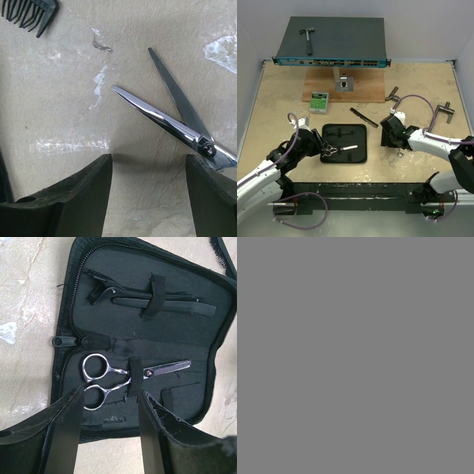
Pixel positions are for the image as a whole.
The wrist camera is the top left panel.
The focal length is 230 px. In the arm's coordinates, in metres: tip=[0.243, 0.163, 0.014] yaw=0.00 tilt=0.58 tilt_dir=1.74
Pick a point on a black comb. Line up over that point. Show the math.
Black comb: pixel (22, 7)
Where the gripper would land: (149, 158)
Error right in the picture ≈ -0.073 m
Error up in the picture ≈ 0.094 m
Picture right, in the arm's axes = (cos(yaw), sin(yaw)) = (cos(0.00), sin(0.00)) = (1.000, 0.000)
Picture up, in the arm's axes = (-sin(yaw), cos(yaw)) = (0.000, 1.000)
Move = error right × picture right + error up × picture up = -0.073 × (1.000, 0.000) + 0.094 × (0.000, 1.000) = (-0.073, 0.094) m
New position = tip + move = (0.243, 0.163) + (-0.073, 0.094) = (0.170, 0.257) m
Distance to move = √((-0.073)² + 0.094²) = 0.119 m
Lined up before the move (within 0.02 m)? 0.119 ≥ 0.02, so no
